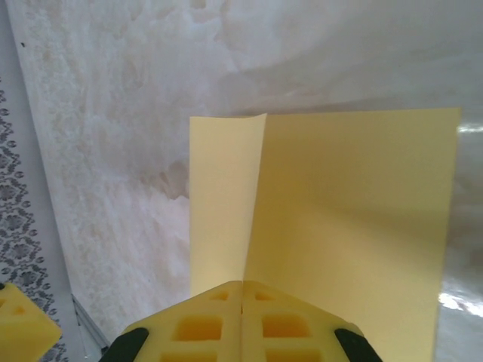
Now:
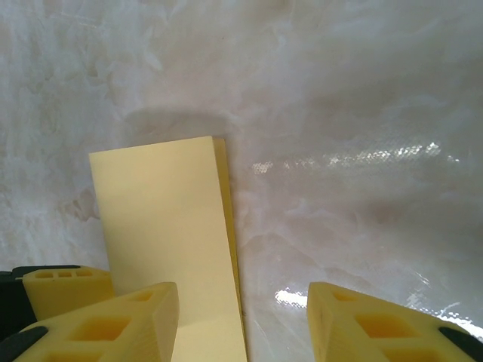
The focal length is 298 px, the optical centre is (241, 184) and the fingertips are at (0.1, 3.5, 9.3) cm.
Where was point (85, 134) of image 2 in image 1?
[182, 90]
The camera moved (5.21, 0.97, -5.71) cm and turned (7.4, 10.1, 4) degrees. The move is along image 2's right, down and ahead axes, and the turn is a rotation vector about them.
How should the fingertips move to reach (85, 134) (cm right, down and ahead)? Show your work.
In image 1: (182, 90)
Lens distortion: small
Corrected for the turn = (182, 90) rotated by (-7.4, -10.1, -4) degrees = (122, 133)
Disparity in x = 122 − 85 = 37 px
Pixels from centre = 122 − 241 = -119 px
Depth = (focal length × move right − pixels from centre × move ahead) / disparity = (298 × 5.21 − (-119) × (-5.71)) / 37 = (1552.58 − 679.49) / 37 = 873.09 / 37 = 23.6 cm
Right of the camera = (x − centre x) × depth / focal length = (85 − 241) × 23.6 / 298 = -12.4 cm
Down from the camera = (y − centre y) × depth / focal length = (134 − 184) × 23.6 / 298 = -4.0 cm
Offset = (right, down, depth) − fingertips = (-12.4, -4.0, 23.6) − (0.1, 3.5, 9.3) = (-12.5, -7.5, 14.3) cm
Would the fingertips close on that exact spot? no
